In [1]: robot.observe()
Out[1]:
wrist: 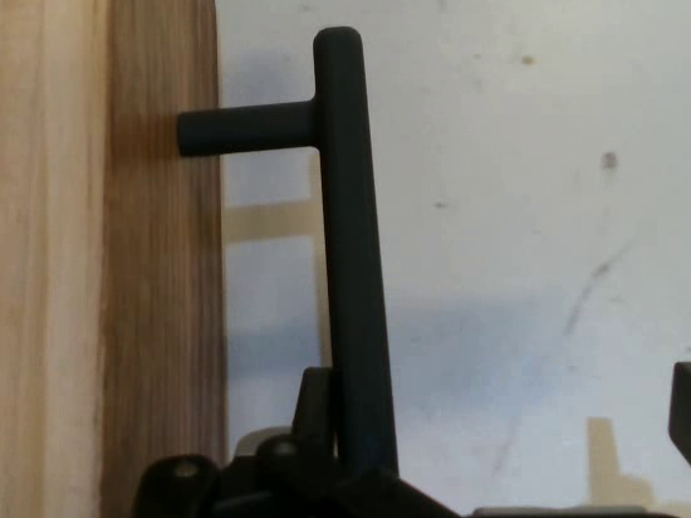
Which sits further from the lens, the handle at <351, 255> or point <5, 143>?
handle at <351, 255>
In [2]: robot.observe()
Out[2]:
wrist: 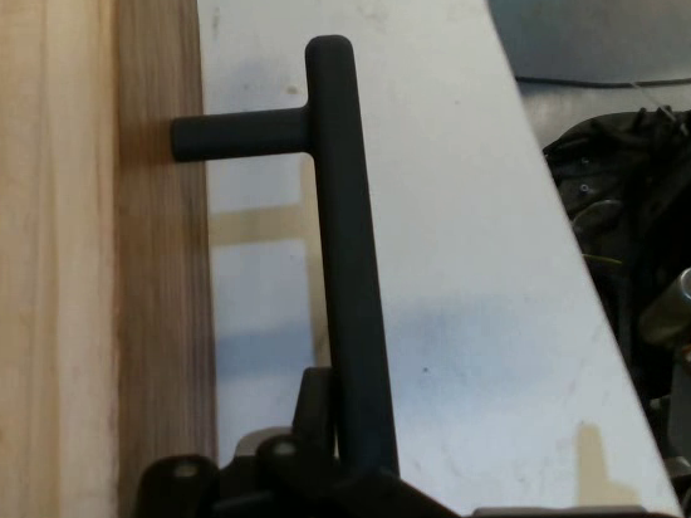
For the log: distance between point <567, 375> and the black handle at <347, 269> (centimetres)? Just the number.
11.2
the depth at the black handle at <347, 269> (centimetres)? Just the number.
18.8
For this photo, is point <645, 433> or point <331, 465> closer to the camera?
point <331, 465>
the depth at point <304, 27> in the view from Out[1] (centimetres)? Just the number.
31.0
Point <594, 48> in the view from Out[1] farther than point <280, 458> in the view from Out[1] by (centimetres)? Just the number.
16.7
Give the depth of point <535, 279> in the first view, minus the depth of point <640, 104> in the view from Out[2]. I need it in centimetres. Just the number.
-63.8
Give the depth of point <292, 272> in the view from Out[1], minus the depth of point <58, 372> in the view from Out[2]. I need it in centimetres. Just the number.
14.2
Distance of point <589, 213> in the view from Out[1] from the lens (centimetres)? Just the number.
27.3
